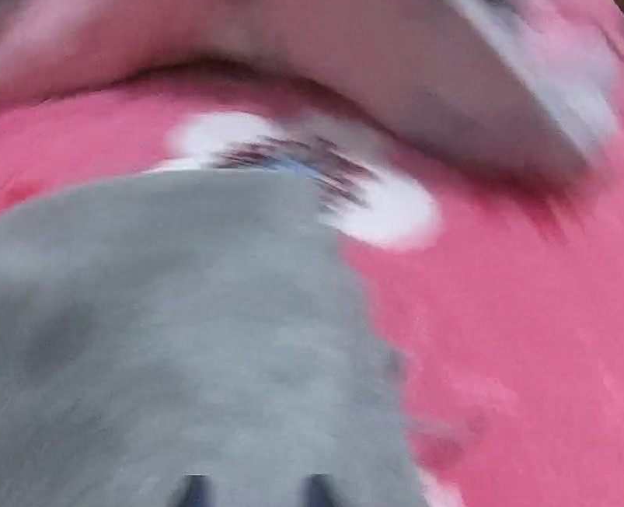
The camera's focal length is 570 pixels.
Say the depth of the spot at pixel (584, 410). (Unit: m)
0.294 meters
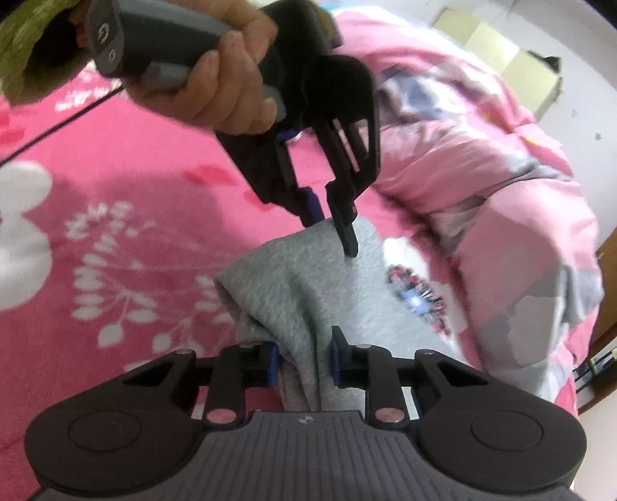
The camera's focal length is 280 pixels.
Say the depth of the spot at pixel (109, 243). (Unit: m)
0.197 meters
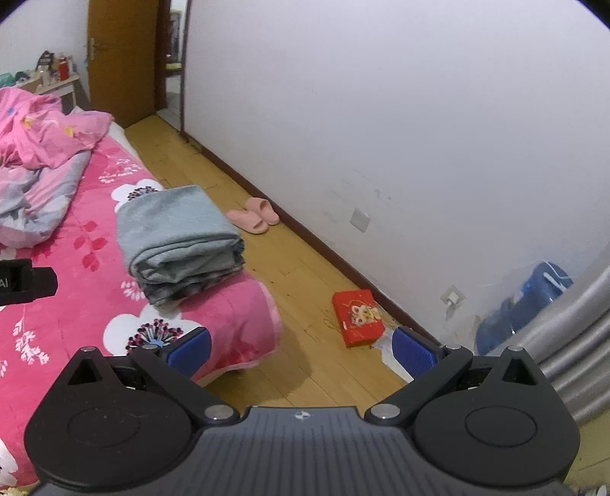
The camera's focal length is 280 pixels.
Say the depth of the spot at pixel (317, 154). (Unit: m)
1.215 meters
